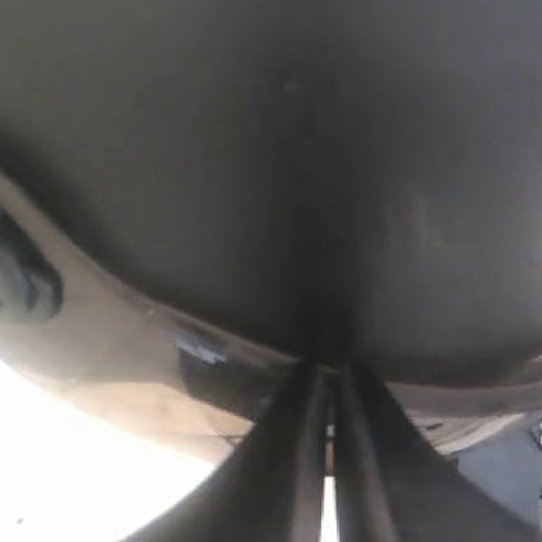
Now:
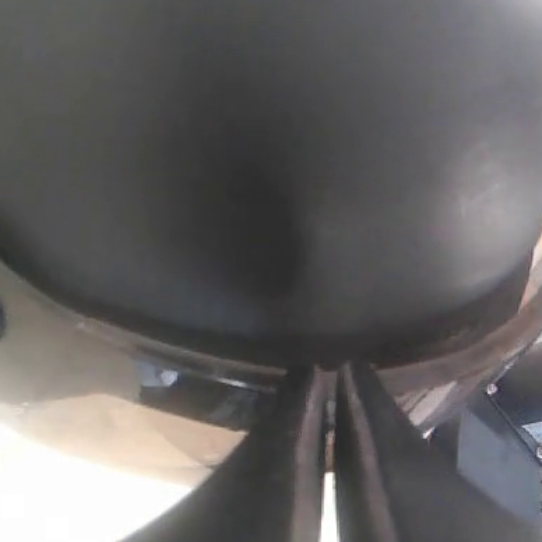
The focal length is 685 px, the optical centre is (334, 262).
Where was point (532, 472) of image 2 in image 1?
[535, 461]
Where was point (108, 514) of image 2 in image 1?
[112, 484]
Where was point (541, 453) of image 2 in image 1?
out of view
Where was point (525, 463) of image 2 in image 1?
[528, 450]
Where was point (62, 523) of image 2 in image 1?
[65, 491]
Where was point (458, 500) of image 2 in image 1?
on the gripper
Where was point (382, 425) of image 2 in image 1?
on the gripper
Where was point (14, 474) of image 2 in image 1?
[17, 438]
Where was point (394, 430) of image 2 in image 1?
on the gripper
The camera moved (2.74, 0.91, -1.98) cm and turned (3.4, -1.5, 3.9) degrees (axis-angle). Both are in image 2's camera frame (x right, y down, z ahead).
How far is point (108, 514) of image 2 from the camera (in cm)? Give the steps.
In image 1: (112, 484)
Lens distortion: small
Corrected for the turn = (112, 484) rotated by (-3.4, 1.5, -3.9) degrees = (144, 542)
Shift in x = 144 - 108 = 36 px
Pixels from centre = 144 - 334 = -190 px
Depth = (focal length × move right - pixels from centre × move ahead) / shift = (685 × 2.74 - (-190) × (-1.98)) / 36 = (1876.9 - 376.2) / 36 = 1500.7 / 36 = 41.7 cm
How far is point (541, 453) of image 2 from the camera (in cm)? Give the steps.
In image 1: out of view, so can't triangulate
Depth ≈ 58.5 cm
